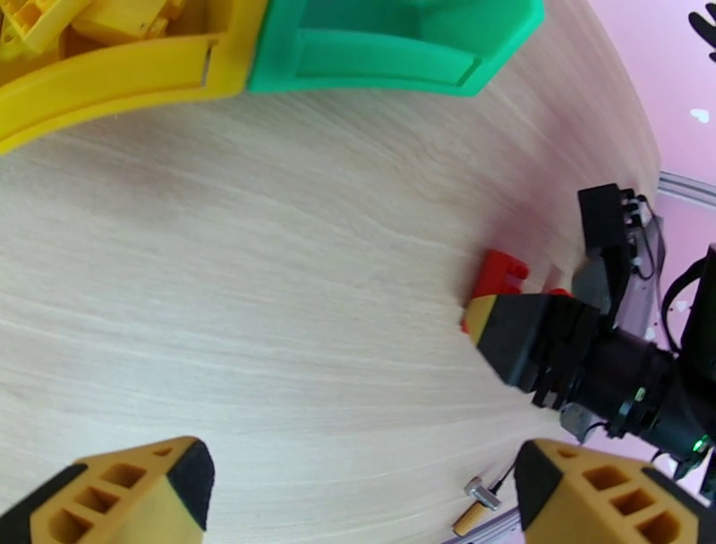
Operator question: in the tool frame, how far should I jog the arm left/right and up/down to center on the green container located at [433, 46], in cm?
Shift 3.0 cm to the right and 11.1 cm up.

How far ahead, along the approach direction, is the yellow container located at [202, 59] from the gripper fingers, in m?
0.063 m from the fingertips.

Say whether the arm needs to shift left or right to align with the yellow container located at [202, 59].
Going by the photo, left.

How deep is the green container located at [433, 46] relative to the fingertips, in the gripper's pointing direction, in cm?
11.0 cm or so.

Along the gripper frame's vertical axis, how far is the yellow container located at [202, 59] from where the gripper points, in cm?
It's 10.3 cm up.

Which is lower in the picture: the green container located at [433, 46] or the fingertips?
The fingertips are lower in the picture.

